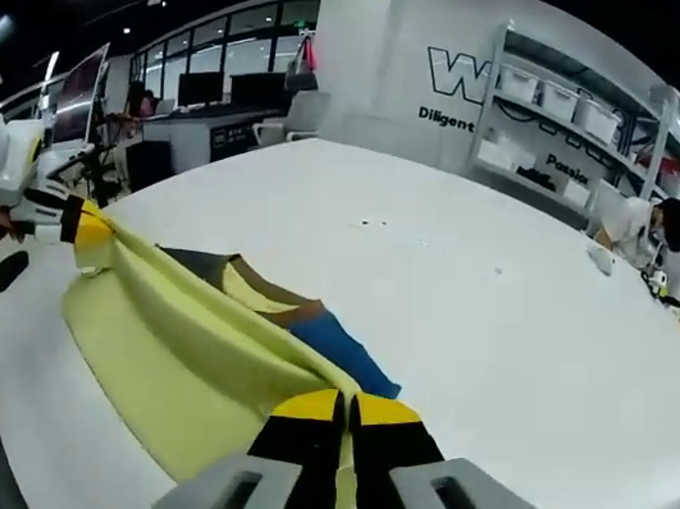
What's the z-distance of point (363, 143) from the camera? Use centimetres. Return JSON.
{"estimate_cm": 104.0}
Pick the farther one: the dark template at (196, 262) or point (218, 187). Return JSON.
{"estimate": "point (218, 187)"}
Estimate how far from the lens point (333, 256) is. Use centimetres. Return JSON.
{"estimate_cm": 34.6}
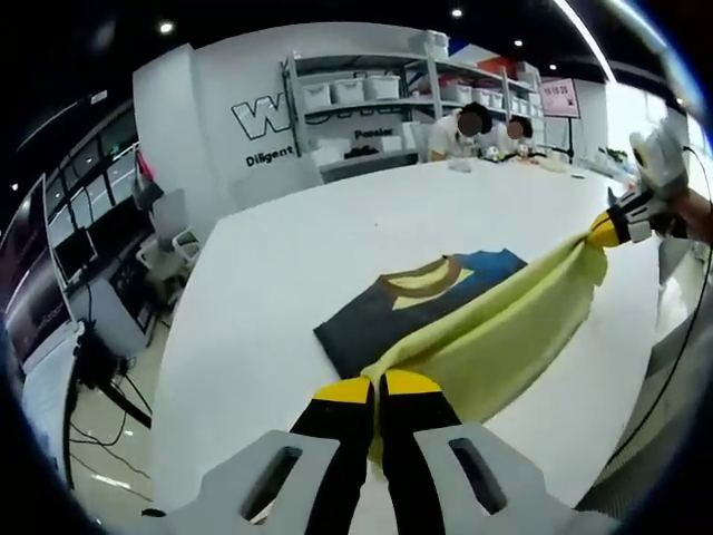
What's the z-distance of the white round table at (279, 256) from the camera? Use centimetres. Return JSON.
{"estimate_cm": 48.5}
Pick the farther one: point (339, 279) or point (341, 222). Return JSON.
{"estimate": "point (341, 222)"}
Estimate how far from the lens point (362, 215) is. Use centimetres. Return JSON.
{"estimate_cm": 60.6}
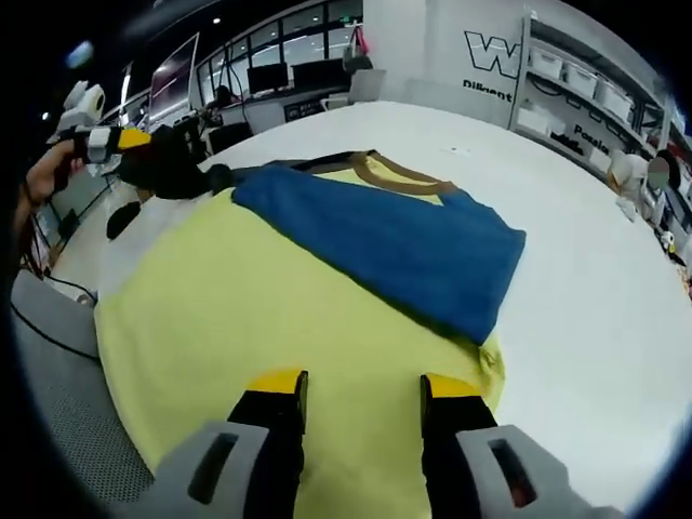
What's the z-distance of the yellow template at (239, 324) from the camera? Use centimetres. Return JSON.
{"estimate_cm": 14.1}
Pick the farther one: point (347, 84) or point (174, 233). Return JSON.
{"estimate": "point (347, 84)"}
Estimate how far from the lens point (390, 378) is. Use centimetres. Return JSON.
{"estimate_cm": 11.9}
